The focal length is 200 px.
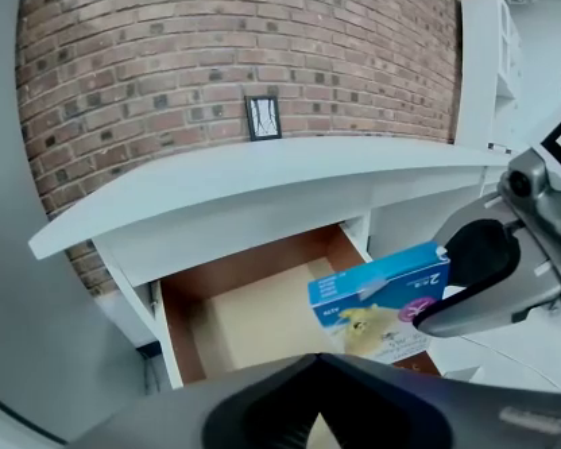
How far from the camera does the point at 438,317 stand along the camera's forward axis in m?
0.101

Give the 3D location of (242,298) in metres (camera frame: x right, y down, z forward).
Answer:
(-0.069, 0.126, 0.336)

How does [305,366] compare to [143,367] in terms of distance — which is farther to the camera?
[143,367]

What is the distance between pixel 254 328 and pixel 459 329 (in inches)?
11.25

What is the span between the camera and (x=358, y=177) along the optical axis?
0.253 m

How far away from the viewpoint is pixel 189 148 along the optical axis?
25.51 inches

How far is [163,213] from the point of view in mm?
182

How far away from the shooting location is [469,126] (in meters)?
0.985

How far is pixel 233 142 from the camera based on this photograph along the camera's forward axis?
69.7 cm

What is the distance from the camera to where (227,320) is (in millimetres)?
309

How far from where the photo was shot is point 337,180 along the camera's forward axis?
242 mm

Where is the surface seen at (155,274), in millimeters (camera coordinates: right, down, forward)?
(-133, 48, 198)

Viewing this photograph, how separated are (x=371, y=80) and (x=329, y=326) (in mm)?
1070

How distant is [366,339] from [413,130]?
1300 mm

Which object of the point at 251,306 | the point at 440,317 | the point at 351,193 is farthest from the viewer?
the point at 251,306

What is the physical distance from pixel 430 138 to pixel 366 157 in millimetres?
1358

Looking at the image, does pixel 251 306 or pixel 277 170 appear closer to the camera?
pixel 277 170

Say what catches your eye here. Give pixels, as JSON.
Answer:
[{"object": "brick wall", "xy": [212, 23]}]
